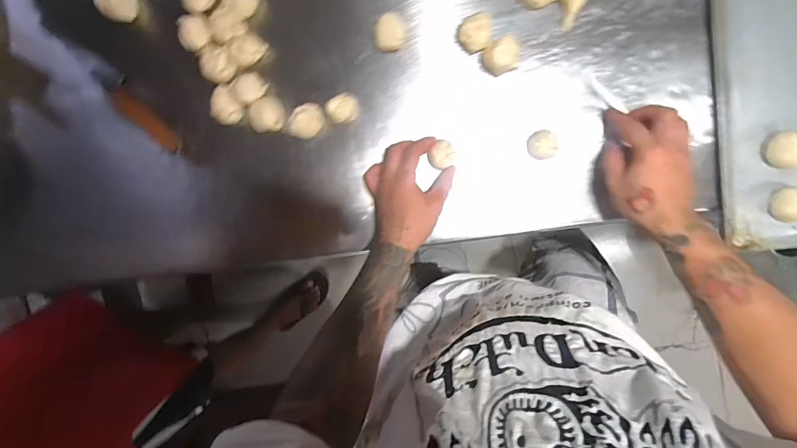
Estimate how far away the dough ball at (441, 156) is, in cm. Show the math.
Edge pixels: (441, 139), (441, 170)
True size ≈ 4.1 cm
Size in pixels = 170 - 139 = 31 px
Focal length ≈ 390 px
Distance = focal length × true size / size in pixels = 390 × 4.1 / 31 = 51.6 cm
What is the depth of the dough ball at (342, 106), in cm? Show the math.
Edge pixels: (324, 108), (360, 108)
True size ≈ 4.7 cm
Size in pixels = 360 - 324 = 36 px
Distance = focal length × true size / size in pixels = 390 × 4.7 / 36 = 50.9 cm
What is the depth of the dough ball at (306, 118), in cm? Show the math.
Edge pixels: (287, 121), (325, 121)
True size ≈ 5.2 cm
Size in pixels = 325 - 287 = 38 px
Distance = focal length × true size / size in pixels = 390 × 5.2 / 38 = 53.4 cm
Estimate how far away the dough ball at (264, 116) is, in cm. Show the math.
Edge pixels: (247, 113), (285, 113)
True size ≈ 5.2 cm
Size in pixels = 285 - 247 = 38 px
Distance = focal length × true size / size in pixels = 390 × 5.2 / 38 = 53.4 cm
